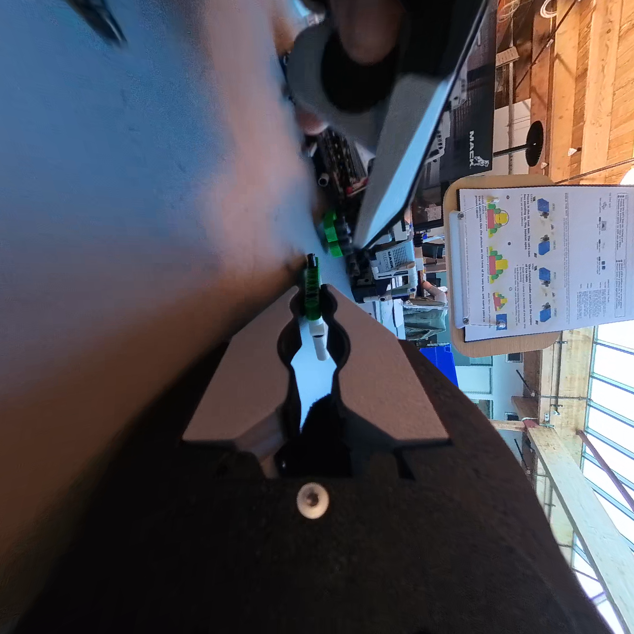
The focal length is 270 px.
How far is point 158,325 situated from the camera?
0.081 m

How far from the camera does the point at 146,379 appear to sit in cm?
7.7

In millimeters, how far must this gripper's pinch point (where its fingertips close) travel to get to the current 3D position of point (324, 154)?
121

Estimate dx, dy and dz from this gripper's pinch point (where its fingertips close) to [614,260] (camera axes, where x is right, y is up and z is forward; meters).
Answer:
(0.623, 0.103, 0.404)

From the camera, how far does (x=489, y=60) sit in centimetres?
41.1

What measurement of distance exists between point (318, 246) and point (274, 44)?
0.122m

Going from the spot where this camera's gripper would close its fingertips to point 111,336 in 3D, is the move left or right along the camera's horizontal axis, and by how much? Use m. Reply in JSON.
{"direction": "left", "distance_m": 0.053}

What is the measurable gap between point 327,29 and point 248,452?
0.439 ft

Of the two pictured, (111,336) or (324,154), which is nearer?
(111,336)

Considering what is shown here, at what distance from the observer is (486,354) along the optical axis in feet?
1.699

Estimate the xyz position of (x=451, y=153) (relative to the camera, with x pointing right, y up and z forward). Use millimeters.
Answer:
(243, 295, 479)

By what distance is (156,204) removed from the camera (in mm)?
83

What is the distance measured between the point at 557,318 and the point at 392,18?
657 mm

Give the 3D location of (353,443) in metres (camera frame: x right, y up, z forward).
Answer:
(0.010, -0.034, 0.072)

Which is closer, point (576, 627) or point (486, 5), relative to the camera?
point (576, 627)

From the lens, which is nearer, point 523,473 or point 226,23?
point 523,473

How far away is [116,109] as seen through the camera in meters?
0.074

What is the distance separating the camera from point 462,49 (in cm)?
7.3

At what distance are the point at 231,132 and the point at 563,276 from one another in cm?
67.3

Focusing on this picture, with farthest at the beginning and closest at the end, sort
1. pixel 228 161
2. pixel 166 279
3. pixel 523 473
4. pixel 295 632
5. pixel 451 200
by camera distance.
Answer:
pixel 451 200 → pixel 228 161 → pixel 166 279 → pixel 523 473 → pixel 295 632

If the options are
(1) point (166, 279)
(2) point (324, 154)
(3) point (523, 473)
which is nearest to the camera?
(3) point (523, 473)

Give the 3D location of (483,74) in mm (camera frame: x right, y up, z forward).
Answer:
(263, 383, 419)

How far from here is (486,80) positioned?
1.386ft

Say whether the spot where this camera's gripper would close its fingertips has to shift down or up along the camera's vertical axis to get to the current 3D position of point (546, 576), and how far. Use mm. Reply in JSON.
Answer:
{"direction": "down", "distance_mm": 58}

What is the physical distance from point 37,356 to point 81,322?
0.41 inches

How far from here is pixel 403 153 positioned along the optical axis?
94 millimetres

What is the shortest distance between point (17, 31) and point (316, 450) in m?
0.127
